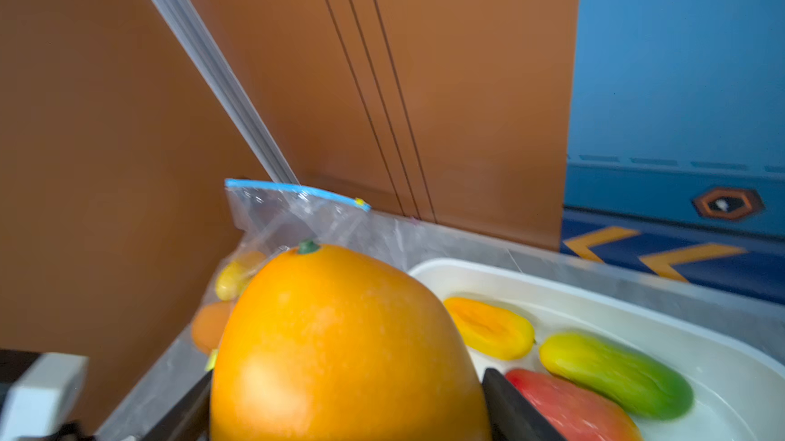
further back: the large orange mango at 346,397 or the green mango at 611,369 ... the green mango
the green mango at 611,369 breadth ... 56 mm
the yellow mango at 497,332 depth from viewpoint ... 382 mm
